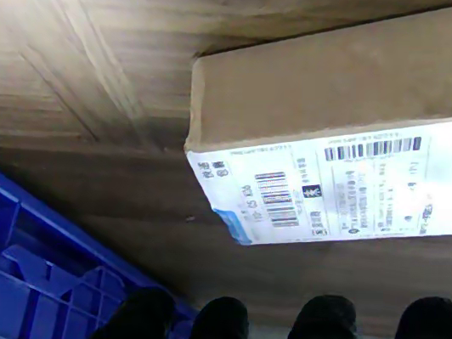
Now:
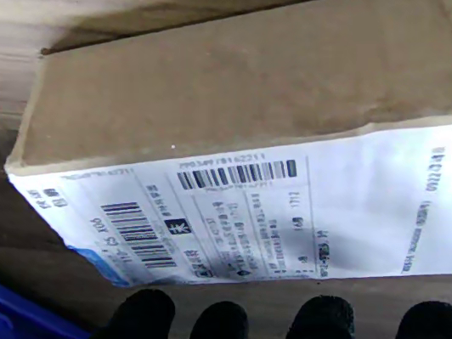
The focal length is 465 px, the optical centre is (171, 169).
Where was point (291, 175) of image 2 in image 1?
[415, 149]
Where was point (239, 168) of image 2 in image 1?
[375, 144]
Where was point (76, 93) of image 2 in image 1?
[234, 88]
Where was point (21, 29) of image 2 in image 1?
[183, 38]
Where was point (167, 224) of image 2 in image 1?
[303, 189]
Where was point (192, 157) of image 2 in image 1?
[340, 136]
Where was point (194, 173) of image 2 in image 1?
[338, 148]
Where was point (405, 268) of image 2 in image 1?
out of view
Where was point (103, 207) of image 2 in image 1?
[256, 176]
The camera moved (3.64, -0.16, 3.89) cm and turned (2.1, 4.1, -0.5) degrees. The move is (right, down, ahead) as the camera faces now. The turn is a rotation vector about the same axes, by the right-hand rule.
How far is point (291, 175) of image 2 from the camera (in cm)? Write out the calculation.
Same point in image 1: (415, 149)
Lens distortion: small
Without the rotation = (415, 149) rotated by (-2.1, -4.1, 0.5) degrees = (374, 168)
Parallax in x = 374 - 291 = 83 px
Pixels from centre = 374 - 171 = 203 px
Depth = (focal length · move right - pixels from centre · move ahead) / parallax = (465 · 3.64 - 203 · 3.89) / 83 = (1692.6 - 789.67) / 83 = 902.93 / 83 = 10.9 cm
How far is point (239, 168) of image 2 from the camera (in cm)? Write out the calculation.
Same point in image 1: (375, 144)
Lens distortion: small
Without the rotation = (375, 144) rotated by (-2.1, -4.1, 0.5) degrees = (336, 163)
Parallax in x = 336 - 239 = 97 px
Pixels from centre = 336 - 171 = 165 px
Depth = (focal length · move right - pixels from centre · move ahead) / parallax = (465 · 3.64 - 165 · 3.89) / 97 = (1692.6 - 641.85) / 97 = 1050.75 / 97 = 10.8 cm
